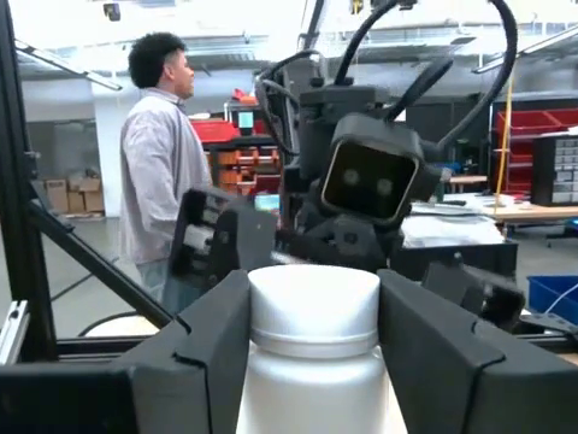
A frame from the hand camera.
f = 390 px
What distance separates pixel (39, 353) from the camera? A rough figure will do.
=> Approx. 490 mm.
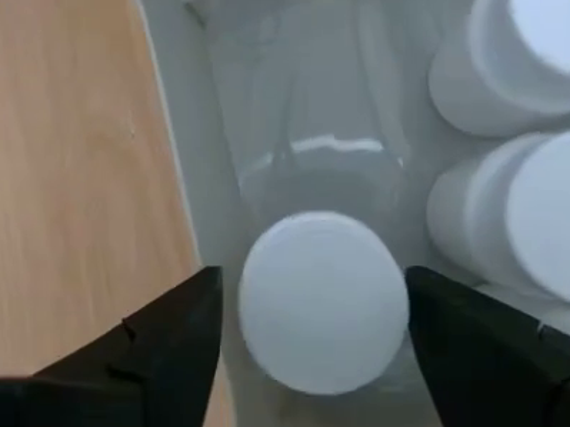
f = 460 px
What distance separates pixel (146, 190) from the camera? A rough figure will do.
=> Approx. 173 mm.
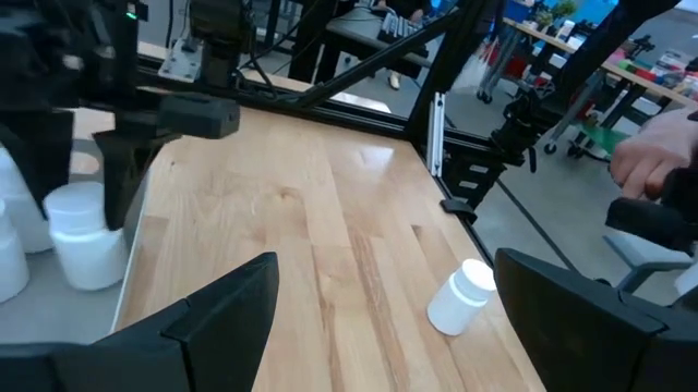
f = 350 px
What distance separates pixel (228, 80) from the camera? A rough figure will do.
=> Approx. 557 mm.
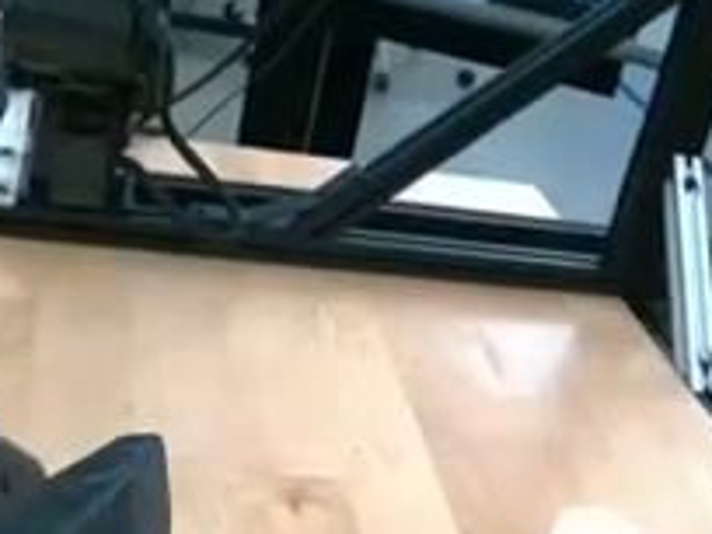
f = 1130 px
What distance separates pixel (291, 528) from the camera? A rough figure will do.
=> Approx. 483 mm.
